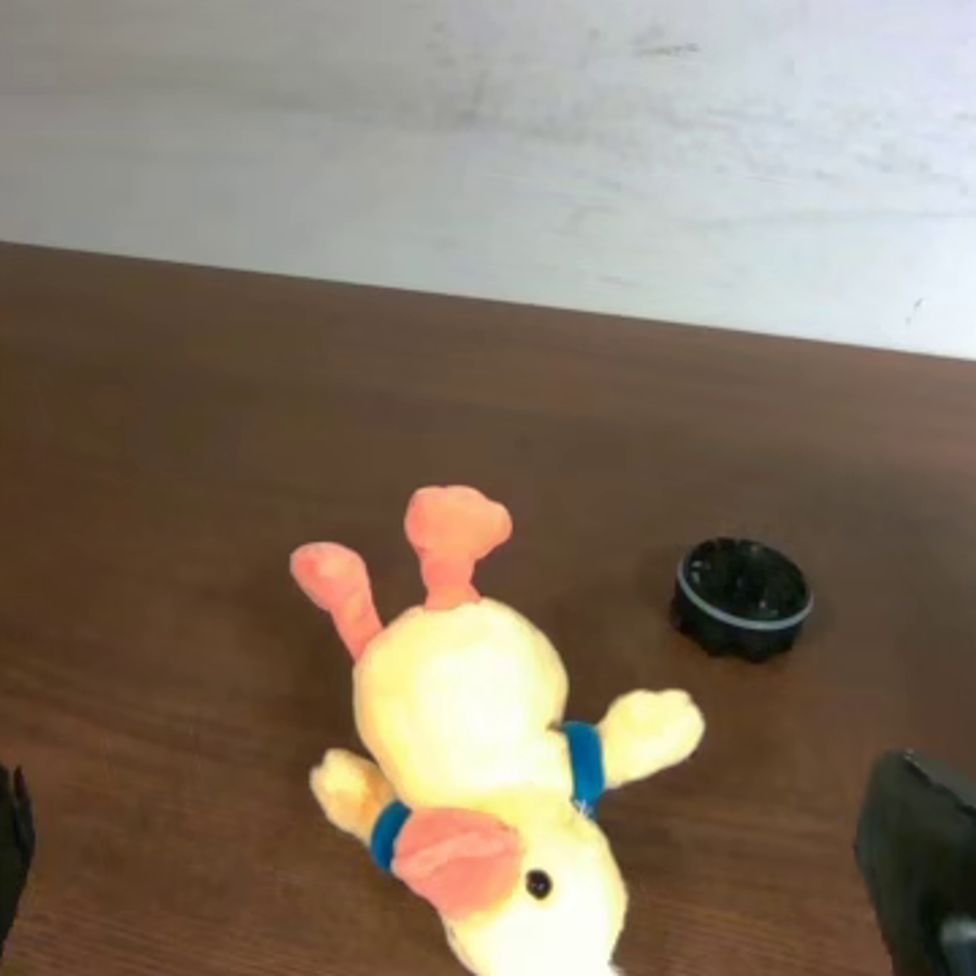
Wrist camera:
where is the toy relative to the camera? answer as x, y, z in mm, using x forward, y left, z up.
(228, -4, -83)
